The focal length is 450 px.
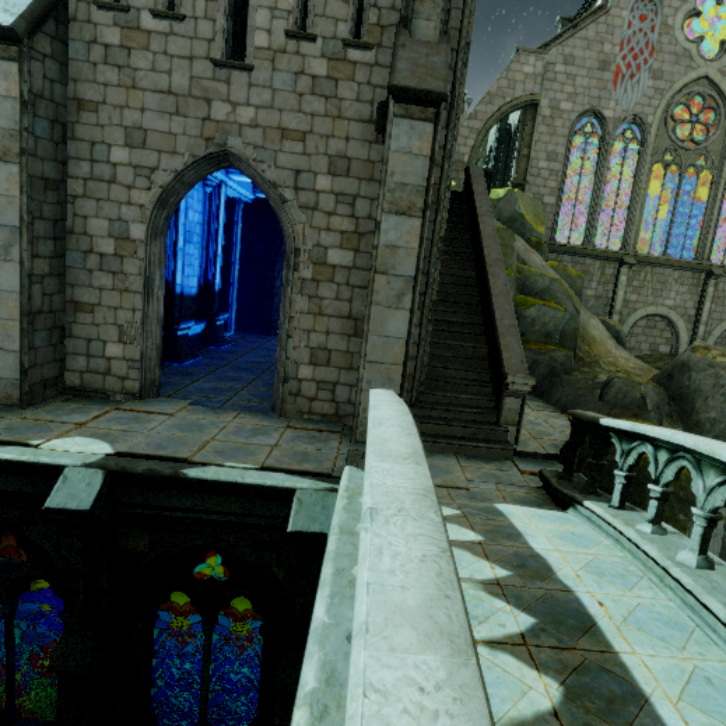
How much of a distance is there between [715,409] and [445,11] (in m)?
9.71

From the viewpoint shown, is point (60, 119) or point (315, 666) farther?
point (60, 119)

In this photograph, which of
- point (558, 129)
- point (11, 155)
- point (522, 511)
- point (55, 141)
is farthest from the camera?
point (558, 129)

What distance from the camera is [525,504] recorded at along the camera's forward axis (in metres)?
6.51

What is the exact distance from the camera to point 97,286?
9.02 meters

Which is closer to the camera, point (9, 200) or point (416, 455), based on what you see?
point (416, 455)

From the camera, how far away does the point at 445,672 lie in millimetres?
1250

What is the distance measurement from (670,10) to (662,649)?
97.4 ft

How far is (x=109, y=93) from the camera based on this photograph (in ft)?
27.5

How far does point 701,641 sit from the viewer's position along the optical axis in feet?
11.4

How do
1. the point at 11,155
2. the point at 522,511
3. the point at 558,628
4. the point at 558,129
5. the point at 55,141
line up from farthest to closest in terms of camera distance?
the point at 558,129 → the point at 55,141 → the point at 11,155 → the point at 522,511 → the point at 558,628

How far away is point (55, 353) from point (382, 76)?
8.09 m

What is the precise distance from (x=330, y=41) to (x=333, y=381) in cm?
631

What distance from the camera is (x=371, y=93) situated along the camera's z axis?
8171mm

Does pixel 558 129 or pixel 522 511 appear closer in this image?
pixel 522 511

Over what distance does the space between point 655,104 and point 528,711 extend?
28374mm

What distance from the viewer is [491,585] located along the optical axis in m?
4.01

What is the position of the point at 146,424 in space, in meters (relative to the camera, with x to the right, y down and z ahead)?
(-3.79, 1.08, 8.25)

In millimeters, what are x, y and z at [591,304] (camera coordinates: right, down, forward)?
(11643, -2995, 21882)

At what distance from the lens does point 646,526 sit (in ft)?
15.6

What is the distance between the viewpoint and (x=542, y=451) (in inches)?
333

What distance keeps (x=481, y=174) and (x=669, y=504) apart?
1175 centimetres

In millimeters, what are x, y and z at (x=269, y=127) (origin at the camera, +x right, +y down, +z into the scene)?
(-1707, -4372, 8358)
